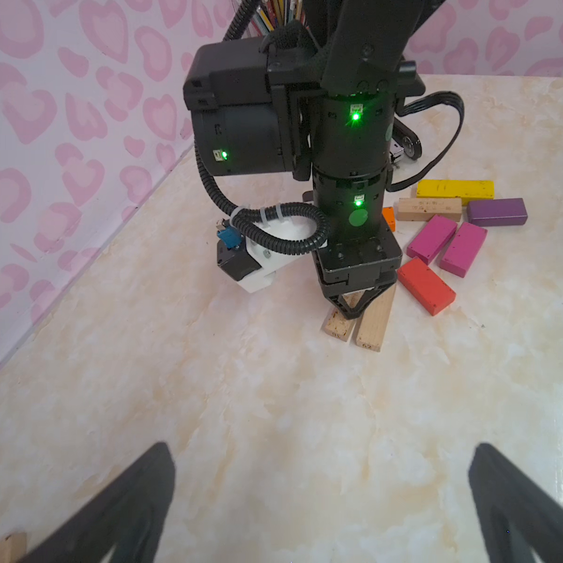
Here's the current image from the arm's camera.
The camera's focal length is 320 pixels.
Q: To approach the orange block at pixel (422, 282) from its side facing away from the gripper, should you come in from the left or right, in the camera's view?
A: right
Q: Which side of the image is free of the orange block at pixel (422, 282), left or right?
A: left
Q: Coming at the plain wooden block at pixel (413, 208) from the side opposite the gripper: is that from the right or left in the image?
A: right
